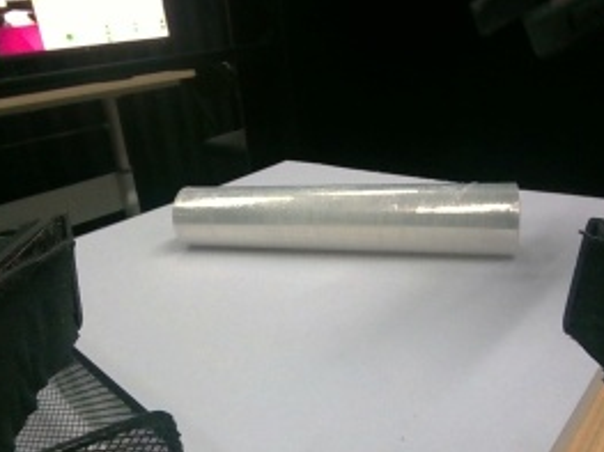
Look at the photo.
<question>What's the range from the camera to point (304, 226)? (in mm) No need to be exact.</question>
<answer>Somewhere near 443 millimeters.</answer>
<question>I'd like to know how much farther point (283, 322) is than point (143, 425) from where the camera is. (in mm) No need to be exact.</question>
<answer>Approximately 191 millimeters.</answer>
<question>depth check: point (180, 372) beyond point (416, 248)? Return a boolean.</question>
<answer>false</answer>
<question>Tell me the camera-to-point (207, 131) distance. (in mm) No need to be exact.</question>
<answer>Approximately 2225 millimeters.</answer>
